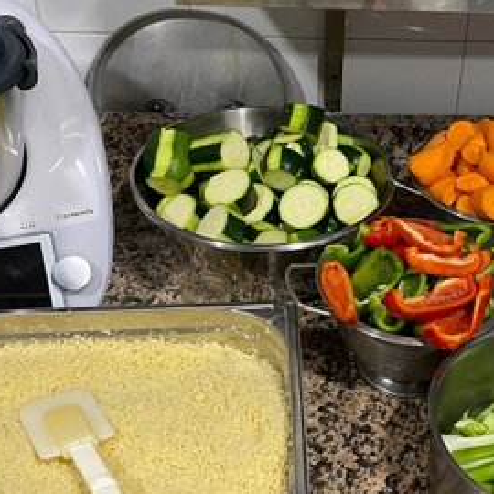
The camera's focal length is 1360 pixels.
(1) For the log: distance between the red bell pepper slice located at (432, 300) and the white silicone spatula located at (77, 445)?
Solution: 12.1 inches
